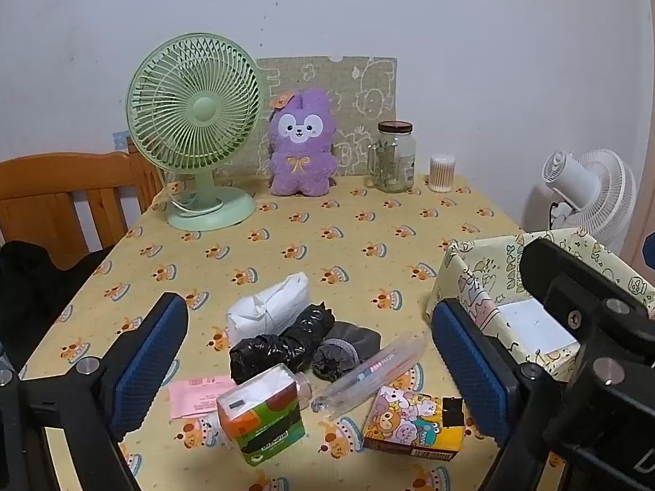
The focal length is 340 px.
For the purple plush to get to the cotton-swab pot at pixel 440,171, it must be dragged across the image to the right.
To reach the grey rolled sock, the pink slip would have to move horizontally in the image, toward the right.
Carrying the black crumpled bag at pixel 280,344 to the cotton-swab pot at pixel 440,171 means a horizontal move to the right in the frame.
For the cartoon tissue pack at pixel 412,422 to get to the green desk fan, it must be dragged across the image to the left.
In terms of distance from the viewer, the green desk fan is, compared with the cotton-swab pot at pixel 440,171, closer.
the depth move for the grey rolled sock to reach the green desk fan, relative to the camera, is farther
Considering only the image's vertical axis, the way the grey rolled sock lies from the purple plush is down.
